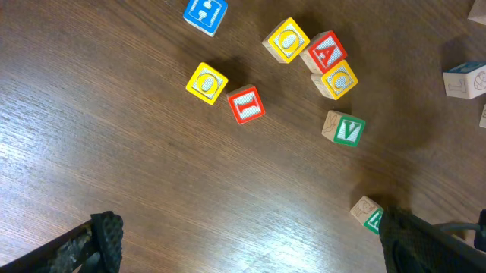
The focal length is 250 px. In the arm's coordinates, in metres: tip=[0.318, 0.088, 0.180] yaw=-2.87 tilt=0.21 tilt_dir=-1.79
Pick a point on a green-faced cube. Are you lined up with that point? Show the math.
Green-faced cube: pixel (343, 128)
Where the gripper would land: (225, 121)
Gap right in the image: about 0.125 m
Gap up in the image: about -0.002 m
Image right, in the arm's axes = (cos(yaw), sin(yaw)) = (cos(-2.87), sin(-2.87)) = (-0.963, -0.268)
Image up, in the arm's axes = (-sin(yaw), cos(yaw)) = (0.268, -0.963)
Move = gap right * image right + gap up * image up = 0.125 * (-0.963, -0.268) + (-0.002) * (0.268, -0.963) = (-0.121, -0.032) m
New position = tip + move = (0.318, 0.088) + (-0.121, -0.032) = (0.197, 0.056) m
Length of the move = sqrt((-0.121)^2 + (-0.032)^2) = 0.125 m
Lined up (within 0.02 m)? 0.125 >= 0.02, so no
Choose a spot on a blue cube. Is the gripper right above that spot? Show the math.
Blue cube: pixel (205, 12)
Where the gripper would land: (225, 121)
Gap right in the image: about -0.018 m
Gap up in the image: about 0.107 m
Image right, in the arm's axes = (cos(yaw), sin(yaw)) = (cos(-2.87), sin(-2.87)) = (-0.963, -0.268)
Image up, in the arm's axes = (-sin(yaw), cos(yaw)) = (0.268, -0.963)
Move = gap right * image right + gap up * image up = -0.018 * (-0.963, -0.268) + 0.107 * (0.268, -0.963) = (0.046, -0.098) m
New position = tip + move = (0.318, 0.088) + (0.046, -0.098) = (0.364, -0.010) m
Length of the move = sqrt(0.046^2 + (-0.098)^2) = 0.108 m
Lined up (within 0.02 m)? 0.108 >= 0.02, so no
